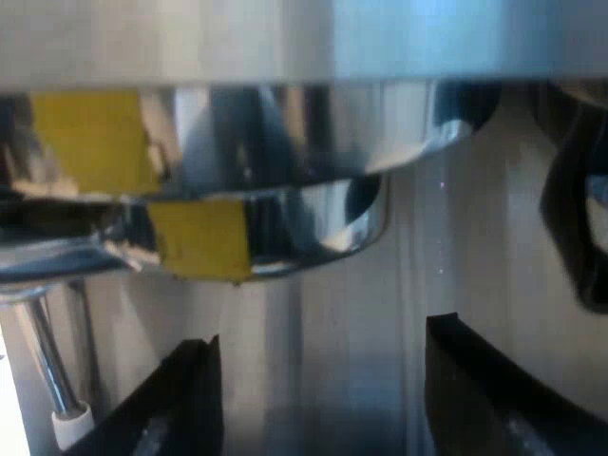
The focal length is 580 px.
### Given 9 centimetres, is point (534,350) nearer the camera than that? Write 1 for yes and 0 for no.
0

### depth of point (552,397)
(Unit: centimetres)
Around 8.4 centimetres.

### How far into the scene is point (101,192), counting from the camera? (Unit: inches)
Around 2.6 inches.

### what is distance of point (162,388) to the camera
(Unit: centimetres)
Around 9.2 centimetres.

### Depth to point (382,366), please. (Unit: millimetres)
Around 193 millimetres.

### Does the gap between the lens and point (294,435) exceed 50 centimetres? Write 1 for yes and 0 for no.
0

